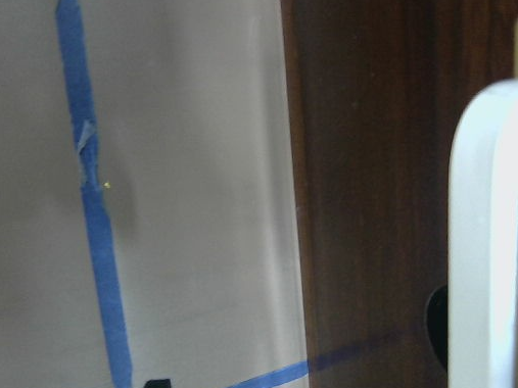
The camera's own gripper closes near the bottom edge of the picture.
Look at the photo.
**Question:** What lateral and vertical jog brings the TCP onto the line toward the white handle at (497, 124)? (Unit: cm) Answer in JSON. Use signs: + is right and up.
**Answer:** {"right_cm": 3.6, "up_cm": 8.4}

